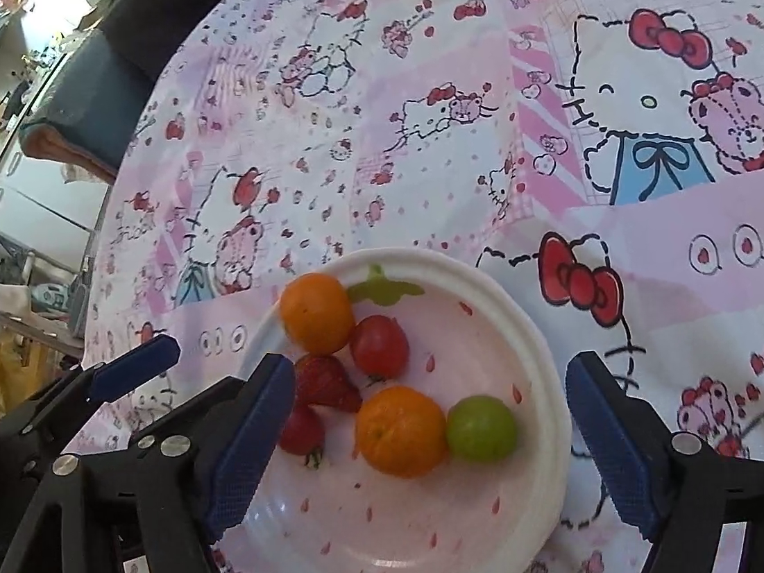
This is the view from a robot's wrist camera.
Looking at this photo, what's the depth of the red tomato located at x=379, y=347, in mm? 207 millimeters.
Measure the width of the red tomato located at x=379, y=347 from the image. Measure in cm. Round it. 3 centimeters.
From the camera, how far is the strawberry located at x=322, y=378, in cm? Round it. 22 centimeters.
